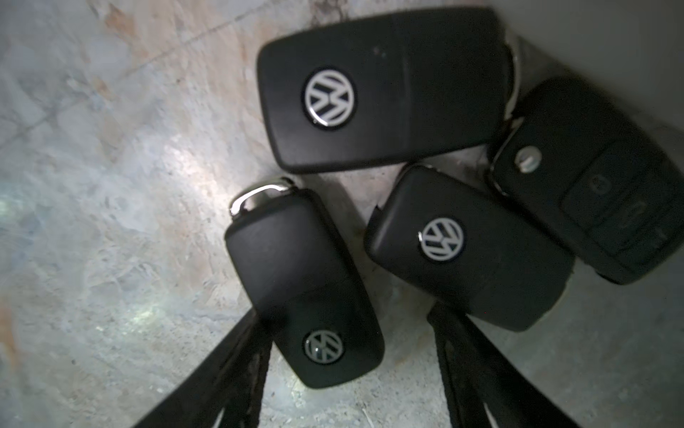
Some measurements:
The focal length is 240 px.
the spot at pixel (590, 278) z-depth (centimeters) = 9.5
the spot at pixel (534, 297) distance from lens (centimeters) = 8.0
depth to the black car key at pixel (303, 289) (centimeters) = 7.7
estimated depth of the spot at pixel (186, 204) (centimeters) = 8.7
